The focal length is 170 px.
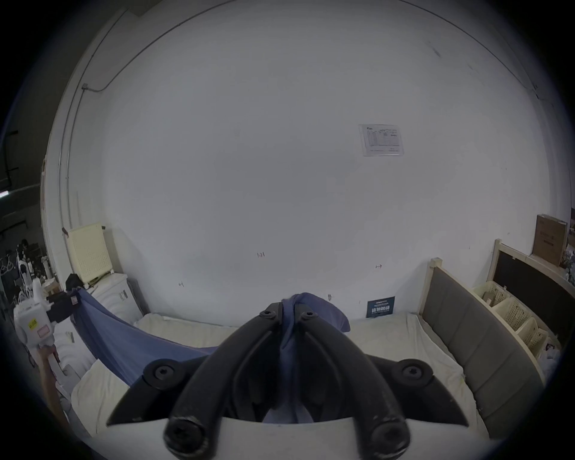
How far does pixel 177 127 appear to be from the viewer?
76.9 centimetres

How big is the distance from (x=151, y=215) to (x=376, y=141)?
141.5cm

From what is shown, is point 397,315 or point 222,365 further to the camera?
point 397,315

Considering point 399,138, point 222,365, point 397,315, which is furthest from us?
point 397,315

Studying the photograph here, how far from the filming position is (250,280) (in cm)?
91.3

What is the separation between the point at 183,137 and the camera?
30.74 inches

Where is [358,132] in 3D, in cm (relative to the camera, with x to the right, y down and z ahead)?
(33.7, -46.4, 67.6)

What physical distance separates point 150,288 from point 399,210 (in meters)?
1.861

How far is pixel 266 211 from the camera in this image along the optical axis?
0.818 m

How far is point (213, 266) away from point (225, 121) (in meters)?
0.810

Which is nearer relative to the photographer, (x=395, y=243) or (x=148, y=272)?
(x=395, y=243)

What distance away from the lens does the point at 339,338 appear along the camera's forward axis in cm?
6.6

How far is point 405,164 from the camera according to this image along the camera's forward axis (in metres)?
0.674

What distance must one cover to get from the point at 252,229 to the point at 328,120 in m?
0.655

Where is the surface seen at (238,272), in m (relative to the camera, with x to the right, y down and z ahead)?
(-0.275, 0.240, 0.912)

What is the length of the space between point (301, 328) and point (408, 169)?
915 mm

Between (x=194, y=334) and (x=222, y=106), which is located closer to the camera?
(x=222, y=106)

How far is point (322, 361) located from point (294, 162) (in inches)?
30.93

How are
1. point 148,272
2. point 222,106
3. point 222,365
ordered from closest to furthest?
point 222,365, point 222,106, point 148,272

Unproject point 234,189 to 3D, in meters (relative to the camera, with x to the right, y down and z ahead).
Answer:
(-0.265, -0.203, 0.814)

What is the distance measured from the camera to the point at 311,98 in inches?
26.06

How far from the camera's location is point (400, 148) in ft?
2.168

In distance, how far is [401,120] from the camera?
62.2cm
